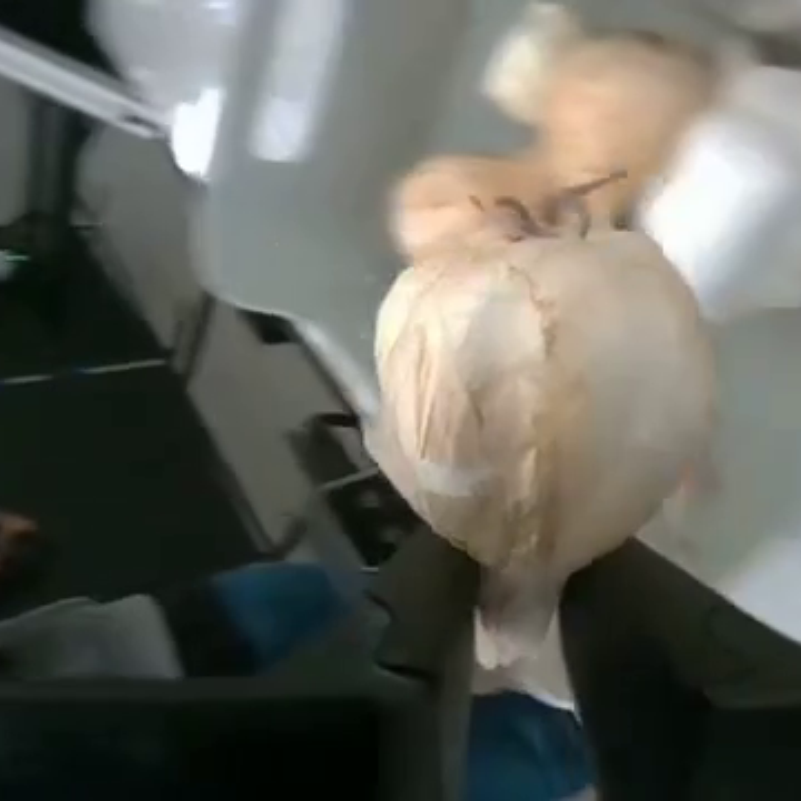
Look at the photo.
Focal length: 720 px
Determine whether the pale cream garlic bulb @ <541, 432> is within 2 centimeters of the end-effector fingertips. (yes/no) No
